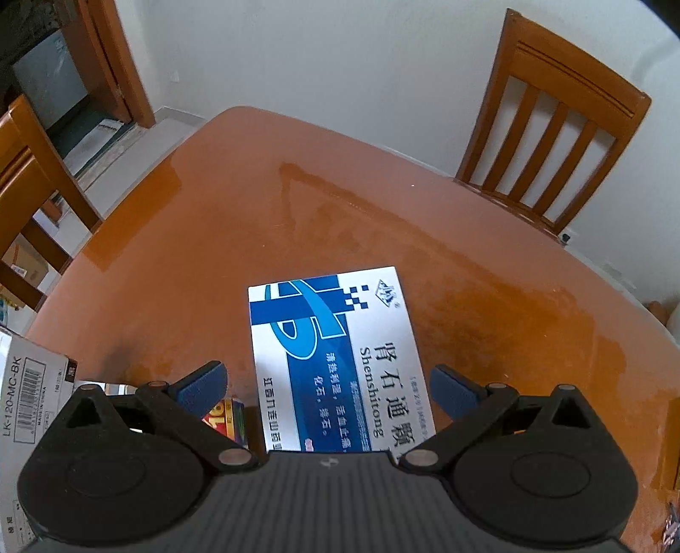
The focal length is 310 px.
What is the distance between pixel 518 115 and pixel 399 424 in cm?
72.2

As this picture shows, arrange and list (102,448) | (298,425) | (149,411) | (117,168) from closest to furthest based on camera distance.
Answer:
(102,448) → (149,411) → (298,425) → (117,168)

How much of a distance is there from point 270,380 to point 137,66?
6.043 ft

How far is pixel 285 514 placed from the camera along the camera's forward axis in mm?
42

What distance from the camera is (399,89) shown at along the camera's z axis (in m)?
0.729

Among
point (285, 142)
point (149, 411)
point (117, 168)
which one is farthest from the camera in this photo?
point (117, 168)

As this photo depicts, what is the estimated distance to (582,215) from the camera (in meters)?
0.673

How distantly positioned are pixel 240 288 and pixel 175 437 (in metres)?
0.173

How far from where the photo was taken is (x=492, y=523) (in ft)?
0.119

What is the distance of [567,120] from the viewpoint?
0.499 metres

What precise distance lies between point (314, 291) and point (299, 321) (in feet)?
0.070

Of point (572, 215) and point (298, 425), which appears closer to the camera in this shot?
point (298, 425)

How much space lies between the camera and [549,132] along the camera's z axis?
21.23 inches

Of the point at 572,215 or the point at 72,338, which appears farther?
the point at 572,215

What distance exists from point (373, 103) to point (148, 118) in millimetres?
1380

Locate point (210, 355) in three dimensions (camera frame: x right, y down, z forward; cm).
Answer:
(-8.3, 4.4, 20.8)

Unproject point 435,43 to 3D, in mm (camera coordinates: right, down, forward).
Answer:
(256, -601, 555)

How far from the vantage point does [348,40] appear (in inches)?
26.26

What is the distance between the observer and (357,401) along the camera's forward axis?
16.6 cm

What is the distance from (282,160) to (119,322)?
21.0 cm

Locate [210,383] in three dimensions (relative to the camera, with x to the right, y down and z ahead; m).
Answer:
(-0.044, 0.034, 0.108)

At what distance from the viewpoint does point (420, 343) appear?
21.6 cm

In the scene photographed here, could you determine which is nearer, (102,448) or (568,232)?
(102,448)
